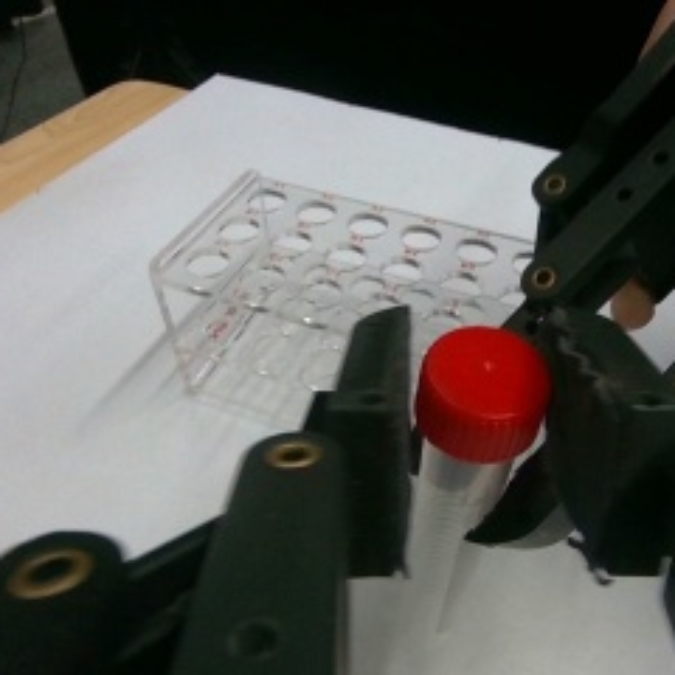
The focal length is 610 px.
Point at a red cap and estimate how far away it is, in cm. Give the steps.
Pixel: (485, 372)
Opposite edges: (470, 458), (495, 331)
Apparent size = sqrt((495 - 470)^2 + (458 - 331)^2) = 129 px
Physical size ≈ 2.1 cm
Depth = focal length * physical size / apparent size = 610 * 2.1 / 129 = 9.9 cm
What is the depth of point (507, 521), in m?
0.113
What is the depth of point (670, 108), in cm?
13.4
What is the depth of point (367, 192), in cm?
40.5
